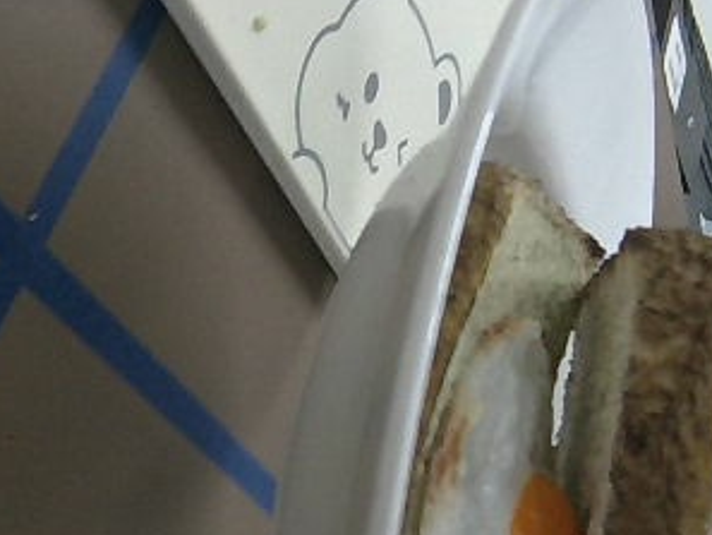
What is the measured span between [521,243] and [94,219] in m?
0.12

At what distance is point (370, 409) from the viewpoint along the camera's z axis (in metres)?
0.16

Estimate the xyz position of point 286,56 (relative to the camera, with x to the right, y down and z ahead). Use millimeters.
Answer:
(-20, -61, 321)

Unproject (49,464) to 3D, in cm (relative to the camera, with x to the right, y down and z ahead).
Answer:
(-7.2, 4.6, 26.0)

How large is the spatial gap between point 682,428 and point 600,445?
1.3 cm

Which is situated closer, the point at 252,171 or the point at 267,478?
the point at 252,171

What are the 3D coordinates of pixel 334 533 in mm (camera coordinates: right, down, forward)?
(-3, 37, 157)

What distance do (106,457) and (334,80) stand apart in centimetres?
14.1

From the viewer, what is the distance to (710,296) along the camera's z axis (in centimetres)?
18.8

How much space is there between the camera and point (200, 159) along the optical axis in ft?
0.97

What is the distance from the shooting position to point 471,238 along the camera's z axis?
176mm

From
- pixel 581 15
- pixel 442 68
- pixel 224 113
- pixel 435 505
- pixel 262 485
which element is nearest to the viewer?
pixel 435 505

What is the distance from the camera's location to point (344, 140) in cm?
36.4

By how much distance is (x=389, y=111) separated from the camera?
0.39 meters

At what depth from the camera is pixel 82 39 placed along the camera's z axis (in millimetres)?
244

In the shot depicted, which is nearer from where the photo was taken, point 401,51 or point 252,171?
point 252,171

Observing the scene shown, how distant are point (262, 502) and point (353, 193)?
0.11 meters

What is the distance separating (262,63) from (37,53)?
90 mm

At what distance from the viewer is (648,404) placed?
183mm

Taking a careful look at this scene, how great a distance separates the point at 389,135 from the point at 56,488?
7.26 inches

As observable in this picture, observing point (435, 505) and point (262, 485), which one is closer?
point (435, 505)

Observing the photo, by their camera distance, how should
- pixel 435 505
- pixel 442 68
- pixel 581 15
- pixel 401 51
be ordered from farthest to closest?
pixel 442 68, pixel 401 51, pixel 581 15, pixel 435 505

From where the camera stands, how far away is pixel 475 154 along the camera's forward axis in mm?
170
